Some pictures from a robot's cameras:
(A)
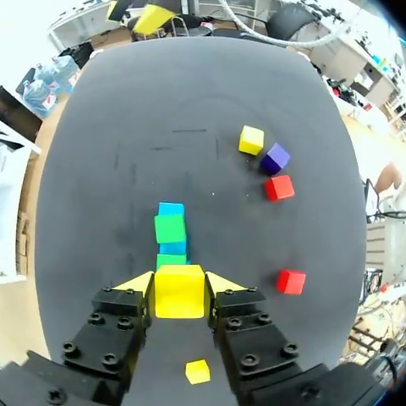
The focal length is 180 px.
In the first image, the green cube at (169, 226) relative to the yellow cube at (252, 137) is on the left.
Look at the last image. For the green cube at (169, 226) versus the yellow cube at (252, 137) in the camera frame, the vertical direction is down.
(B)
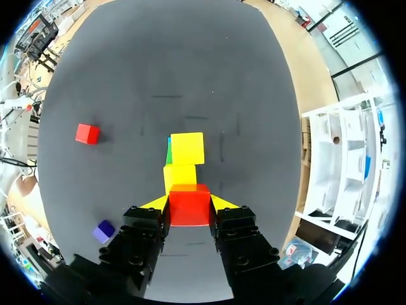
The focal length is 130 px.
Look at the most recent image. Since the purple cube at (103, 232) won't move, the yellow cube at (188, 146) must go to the left in the image to meet it.
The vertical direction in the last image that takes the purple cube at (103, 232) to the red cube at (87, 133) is up.
